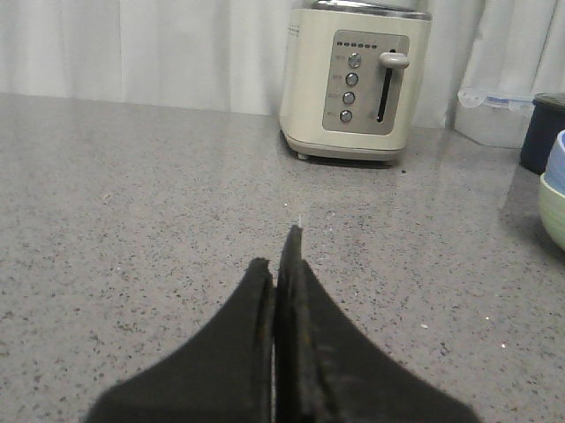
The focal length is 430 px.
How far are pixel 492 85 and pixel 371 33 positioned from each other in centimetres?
41.7

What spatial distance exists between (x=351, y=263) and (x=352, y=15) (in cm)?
27.5

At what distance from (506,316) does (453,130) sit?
0.564m

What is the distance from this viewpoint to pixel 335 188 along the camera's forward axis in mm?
453

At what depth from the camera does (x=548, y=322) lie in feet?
0.889

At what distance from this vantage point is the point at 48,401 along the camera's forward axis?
0.184 metres

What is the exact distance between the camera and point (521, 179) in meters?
0.545

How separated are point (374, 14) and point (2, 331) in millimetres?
421

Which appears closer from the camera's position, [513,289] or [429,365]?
[429,365]

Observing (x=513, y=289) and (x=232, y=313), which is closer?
(x=232, y=313)

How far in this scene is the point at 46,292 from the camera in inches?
9.94

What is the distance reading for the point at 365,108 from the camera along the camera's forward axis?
1.607 ft

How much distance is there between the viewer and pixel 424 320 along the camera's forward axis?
0.261 m

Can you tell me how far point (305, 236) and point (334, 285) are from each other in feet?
0.221

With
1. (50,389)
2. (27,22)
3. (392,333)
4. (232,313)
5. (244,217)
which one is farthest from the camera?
(27,22)

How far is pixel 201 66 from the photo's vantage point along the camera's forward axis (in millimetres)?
730

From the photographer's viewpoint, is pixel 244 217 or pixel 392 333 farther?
pixel 244 217

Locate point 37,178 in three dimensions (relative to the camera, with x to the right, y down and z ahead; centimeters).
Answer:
(-22.9, -1.3, 40.7)

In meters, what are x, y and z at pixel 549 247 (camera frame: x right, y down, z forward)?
(0.226, 0.047, 0.371)

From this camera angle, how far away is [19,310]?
0.774 feet

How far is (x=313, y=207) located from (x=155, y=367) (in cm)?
33.9

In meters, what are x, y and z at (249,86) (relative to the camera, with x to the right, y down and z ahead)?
(-0.059, -0.182, 0.749)

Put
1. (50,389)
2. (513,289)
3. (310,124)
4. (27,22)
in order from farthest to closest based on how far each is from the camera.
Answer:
(27,22)
(310,124)
(513,289)
(50,389)
